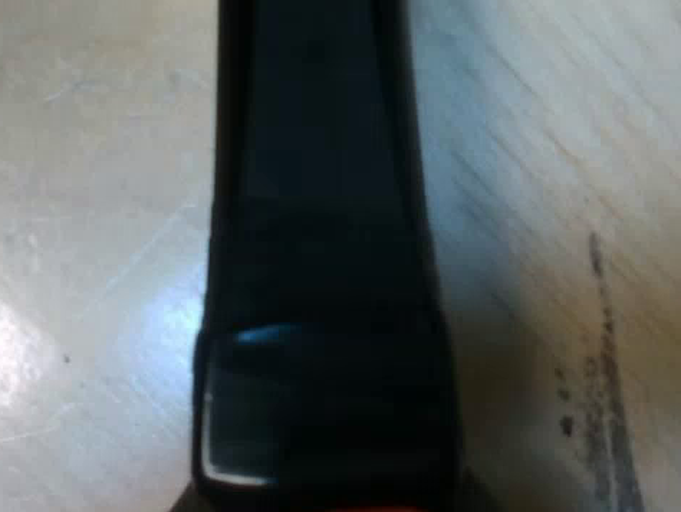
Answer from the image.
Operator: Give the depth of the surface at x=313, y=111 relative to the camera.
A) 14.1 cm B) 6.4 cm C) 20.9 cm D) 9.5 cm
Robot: D
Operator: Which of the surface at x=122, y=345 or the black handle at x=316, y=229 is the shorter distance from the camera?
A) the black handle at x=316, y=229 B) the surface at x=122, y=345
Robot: A
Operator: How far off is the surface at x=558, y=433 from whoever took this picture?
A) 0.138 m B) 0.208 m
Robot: A
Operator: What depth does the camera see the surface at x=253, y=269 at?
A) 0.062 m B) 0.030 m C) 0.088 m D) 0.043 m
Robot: C
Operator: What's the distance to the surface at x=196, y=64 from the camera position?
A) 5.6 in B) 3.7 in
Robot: A
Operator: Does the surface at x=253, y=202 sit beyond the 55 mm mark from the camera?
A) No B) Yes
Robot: B
